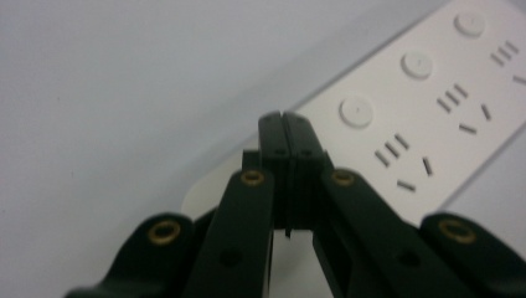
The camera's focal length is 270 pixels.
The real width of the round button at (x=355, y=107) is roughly 0.6 inches.
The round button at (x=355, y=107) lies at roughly 4.7 inches from the camera.
